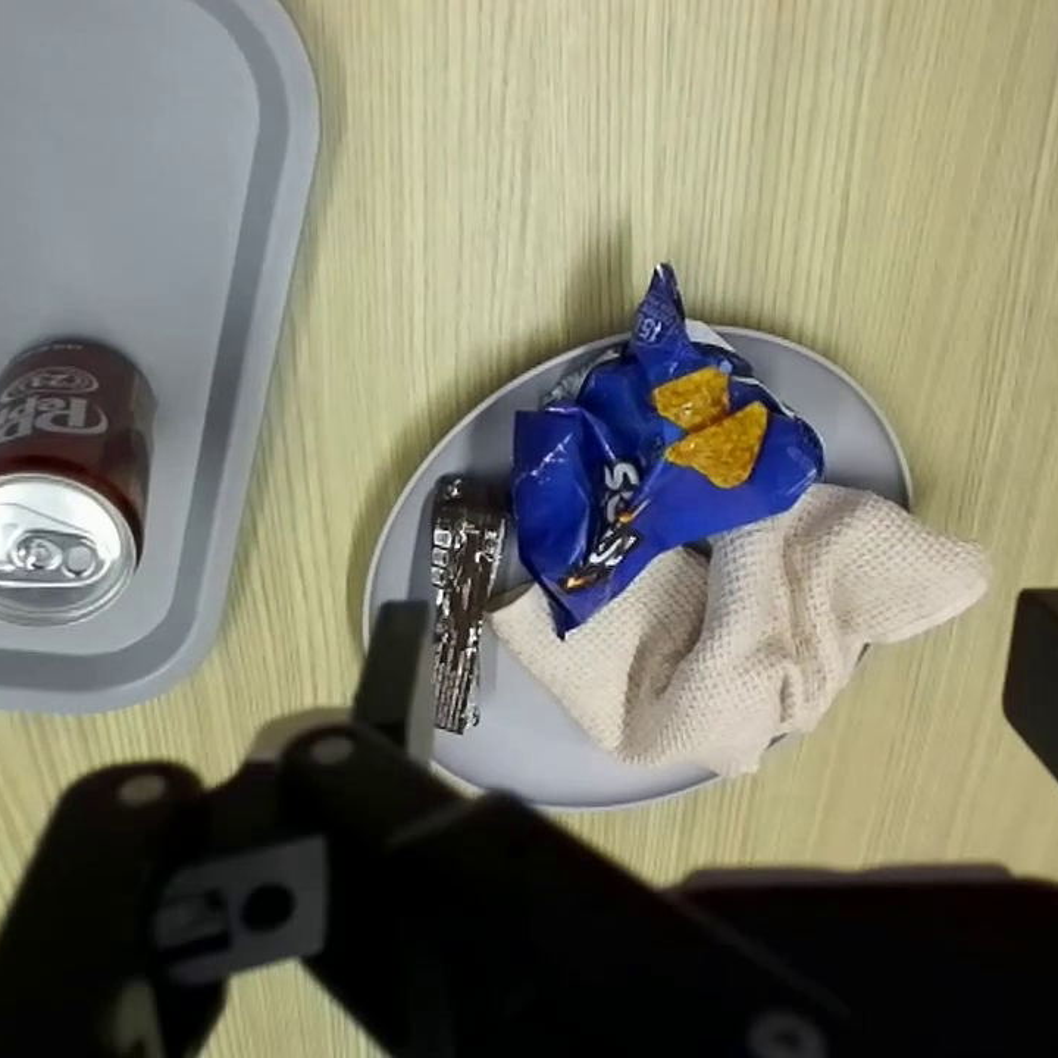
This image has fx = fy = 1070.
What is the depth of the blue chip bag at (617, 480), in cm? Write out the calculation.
Physical size: about 11.8 cm
Endpoints: (523, 562), (748, 366)
Apparent size = sqrt((748 - 523)^2 + (562 - 366)^2) = 298 px
Distance from the camera = focal length * physical size / apparent size = 1070 * 11.8 / 298 = 42.4 cm
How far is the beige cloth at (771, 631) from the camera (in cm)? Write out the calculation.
Physical size: about 20.2 cm
Endpoints: (564, 707), (983, 555)
Apparent size = sqrt((983 - 564)^2 + (707 - 555)^2) = 446 px
Distance from the camera = focal length * physical size / apparent size = 1070 * 20.2 / 446 = 48.5 cm
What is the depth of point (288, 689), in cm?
49.5
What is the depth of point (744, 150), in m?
0.418
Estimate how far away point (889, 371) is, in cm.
48.7
